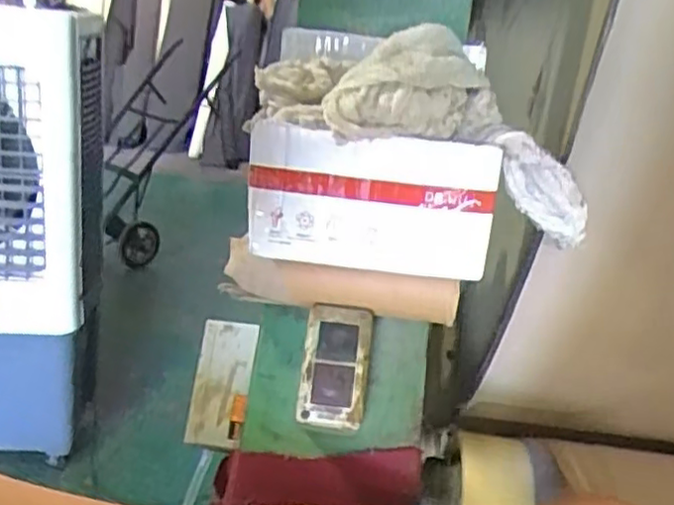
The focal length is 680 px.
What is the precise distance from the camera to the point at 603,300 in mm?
609

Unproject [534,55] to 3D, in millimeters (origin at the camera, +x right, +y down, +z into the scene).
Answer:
(183, -182, 626)

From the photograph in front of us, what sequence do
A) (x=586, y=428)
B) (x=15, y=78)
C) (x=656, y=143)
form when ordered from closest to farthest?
1. (x=656, y=143)
2. (x=586, y=428)
3. (x=15, y=78)

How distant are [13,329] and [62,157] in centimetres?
60.6

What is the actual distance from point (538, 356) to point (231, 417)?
1.098 ft

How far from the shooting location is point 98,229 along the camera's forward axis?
2.293 metres

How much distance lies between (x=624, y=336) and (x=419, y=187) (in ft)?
1.121

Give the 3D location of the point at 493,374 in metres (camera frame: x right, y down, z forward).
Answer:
(0.157, 0.123, 0.683)

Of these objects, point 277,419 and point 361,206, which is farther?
point 277,419

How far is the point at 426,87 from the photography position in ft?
1.262

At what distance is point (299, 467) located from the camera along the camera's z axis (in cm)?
44.9

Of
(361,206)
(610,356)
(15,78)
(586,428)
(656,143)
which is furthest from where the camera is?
(15,78)

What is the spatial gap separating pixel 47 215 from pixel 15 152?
20.6cm

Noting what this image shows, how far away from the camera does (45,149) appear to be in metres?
2.014

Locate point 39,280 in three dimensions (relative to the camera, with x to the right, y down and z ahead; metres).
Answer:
(-0.947, 0.090, 2.153)

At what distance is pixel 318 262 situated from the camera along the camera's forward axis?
42.8 cm

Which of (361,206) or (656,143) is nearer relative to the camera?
(361,206)

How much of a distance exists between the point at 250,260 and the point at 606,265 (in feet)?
1.025

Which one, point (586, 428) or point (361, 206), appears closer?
point (361, 206)

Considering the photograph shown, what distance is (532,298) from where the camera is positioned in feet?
2.014

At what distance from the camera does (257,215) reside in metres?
0.416

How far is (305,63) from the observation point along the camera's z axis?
44.9cm

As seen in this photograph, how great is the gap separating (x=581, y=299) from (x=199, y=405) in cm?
35.1
